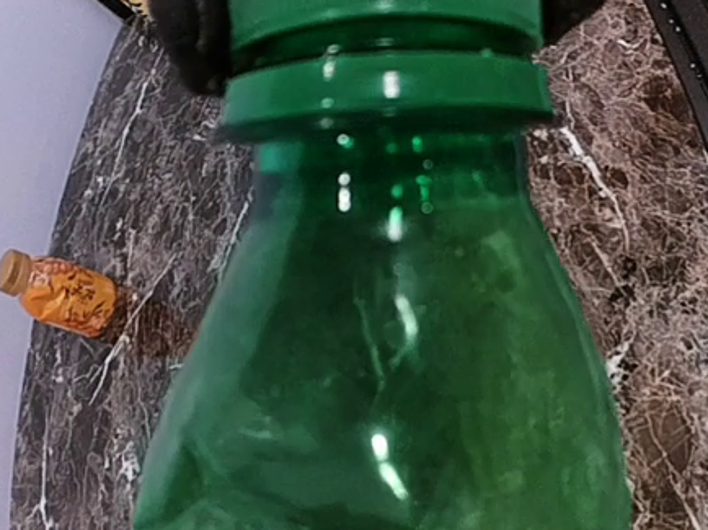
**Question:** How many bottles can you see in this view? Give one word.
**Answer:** Two

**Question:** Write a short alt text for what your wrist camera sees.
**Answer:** A green see-through bottle seen up close above a dark, veined marble-look surface, with a small orange bottle off to the left.

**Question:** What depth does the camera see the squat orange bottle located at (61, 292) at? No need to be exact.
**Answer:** 0.46 m

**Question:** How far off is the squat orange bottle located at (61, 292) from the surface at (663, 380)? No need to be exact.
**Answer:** 0.47 m

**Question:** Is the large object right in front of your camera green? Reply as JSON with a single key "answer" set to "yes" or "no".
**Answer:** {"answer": "yes"}

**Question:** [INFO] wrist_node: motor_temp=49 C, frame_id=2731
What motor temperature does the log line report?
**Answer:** 49 C

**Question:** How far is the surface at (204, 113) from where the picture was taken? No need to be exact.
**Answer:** 0.55 m

